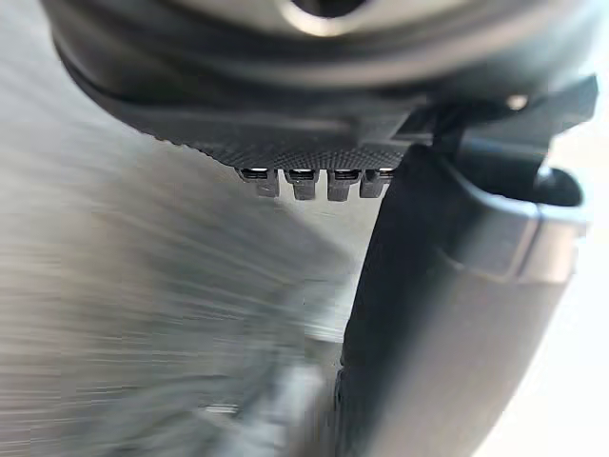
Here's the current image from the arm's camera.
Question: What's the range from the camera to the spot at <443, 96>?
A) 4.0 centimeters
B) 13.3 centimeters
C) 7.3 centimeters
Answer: A

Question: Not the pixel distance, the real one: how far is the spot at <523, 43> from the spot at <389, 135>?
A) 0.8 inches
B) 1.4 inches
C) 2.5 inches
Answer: A

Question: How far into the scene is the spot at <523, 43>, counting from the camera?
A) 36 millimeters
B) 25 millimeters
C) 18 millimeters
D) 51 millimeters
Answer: A

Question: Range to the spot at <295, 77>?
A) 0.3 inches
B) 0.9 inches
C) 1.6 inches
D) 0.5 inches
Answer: C

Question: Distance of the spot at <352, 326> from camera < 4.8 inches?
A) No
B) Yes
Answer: B

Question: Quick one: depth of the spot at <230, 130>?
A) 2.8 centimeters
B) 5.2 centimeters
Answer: B

